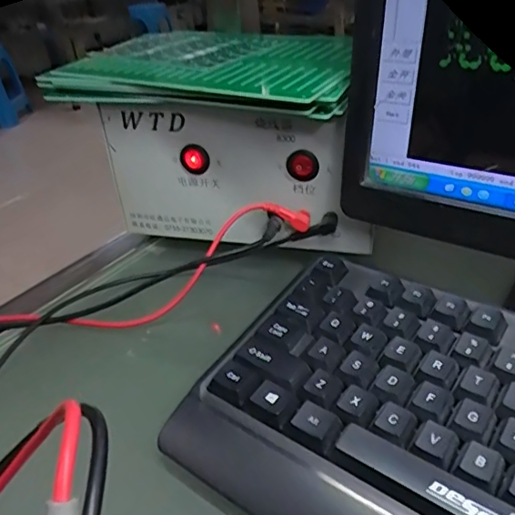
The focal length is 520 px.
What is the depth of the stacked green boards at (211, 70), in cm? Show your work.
Opposite edges: (34, 78), (349, 88)
True size: about 23.7 cm
Apparent size = sqrt((349 - 34)^2 + (88 - 78)^2) = 315 px
Distance from the camera = focal length * true size / apparent size = 520 * 23.7 / 315 = 39.1 cm
